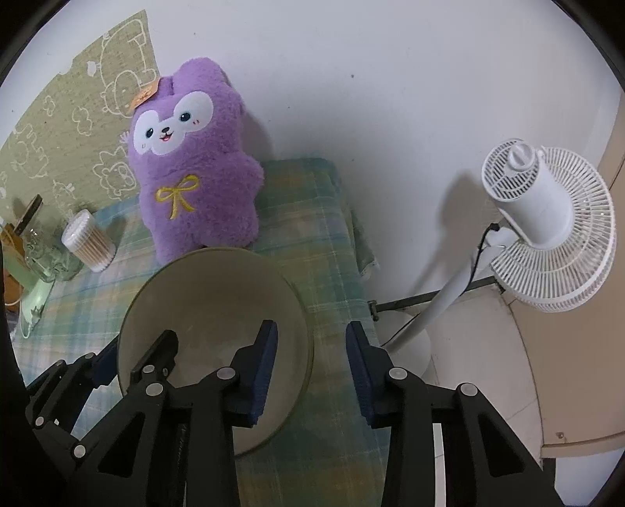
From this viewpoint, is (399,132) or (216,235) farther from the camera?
(399,132)

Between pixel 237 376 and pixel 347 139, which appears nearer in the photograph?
pixel 237 376

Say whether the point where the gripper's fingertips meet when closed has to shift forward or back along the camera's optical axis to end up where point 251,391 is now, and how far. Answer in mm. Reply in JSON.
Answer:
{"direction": "back", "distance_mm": 58}

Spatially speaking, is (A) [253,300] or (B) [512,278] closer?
(A) [253,300]

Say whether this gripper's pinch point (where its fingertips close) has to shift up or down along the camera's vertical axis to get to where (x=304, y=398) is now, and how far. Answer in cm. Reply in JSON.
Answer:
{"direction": "down", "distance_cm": 5.8}

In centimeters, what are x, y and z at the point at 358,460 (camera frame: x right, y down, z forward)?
(3.3, 13.5, 12.5)

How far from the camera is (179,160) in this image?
17.0 centimetres

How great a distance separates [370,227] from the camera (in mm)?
479

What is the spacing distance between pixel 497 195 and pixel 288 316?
11.16 inches

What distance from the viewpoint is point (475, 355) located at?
791 mm

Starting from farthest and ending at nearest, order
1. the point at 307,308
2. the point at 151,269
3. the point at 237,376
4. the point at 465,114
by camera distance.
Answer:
the point at 465,114 → the point at 151,269 → the point at 307,308 → the point at 237,376

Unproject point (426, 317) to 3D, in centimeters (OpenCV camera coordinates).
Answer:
(28.7, 12.5, 53.9)

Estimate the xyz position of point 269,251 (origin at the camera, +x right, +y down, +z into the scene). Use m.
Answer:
(-0.040, -0.015, 0.228)

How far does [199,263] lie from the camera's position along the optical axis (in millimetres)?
149

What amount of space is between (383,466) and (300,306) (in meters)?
0.133

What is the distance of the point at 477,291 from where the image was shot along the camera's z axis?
0.939 metres

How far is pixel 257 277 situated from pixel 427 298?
2.944 ft

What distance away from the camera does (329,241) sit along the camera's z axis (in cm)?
22.8

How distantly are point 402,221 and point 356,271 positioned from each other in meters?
0.320

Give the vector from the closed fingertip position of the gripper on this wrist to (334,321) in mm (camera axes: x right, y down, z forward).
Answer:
(18, 7, 56)

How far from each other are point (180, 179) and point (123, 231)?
19.9 centimetres

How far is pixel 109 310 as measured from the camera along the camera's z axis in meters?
0.207

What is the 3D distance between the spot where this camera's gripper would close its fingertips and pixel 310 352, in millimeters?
22

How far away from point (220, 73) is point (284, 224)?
18.8 cm

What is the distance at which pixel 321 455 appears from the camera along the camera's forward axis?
0.428ft

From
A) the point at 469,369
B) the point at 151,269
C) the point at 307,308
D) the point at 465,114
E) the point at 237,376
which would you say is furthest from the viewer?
the point at 469,369

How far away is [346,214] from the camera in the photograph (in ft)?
0.989
